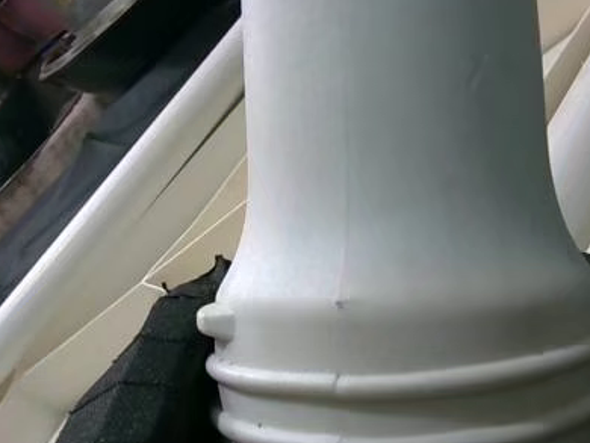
What distance is the point at (203, 363) from the camera at?
[A] 2.8 in
[B] 5.3 in
A
What distance is the point at (138, 91) from the camera at?
[A] 15.8 in
[B] 62.8 in
[C] 31.5 in
C
What distance is the point at (103, 427) from the camera at?
[A] 1.7 in
[B] 2.4 in
B
What distance is the point at (434, 129) from the camera at?
[A] 4.5 in
[B] 2.3 in
B
